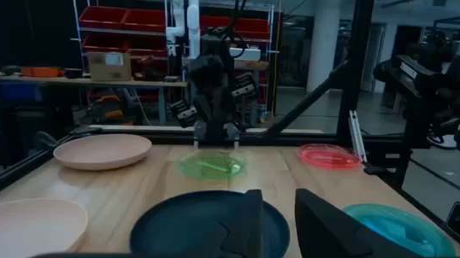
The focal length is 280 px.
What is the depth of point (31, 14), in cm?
373.6
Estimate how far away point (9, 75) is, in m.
2.66
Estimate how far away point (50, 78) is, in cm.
262.7
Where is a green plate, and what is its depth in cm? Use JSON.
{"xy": [209, 164], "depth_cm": 63.8}
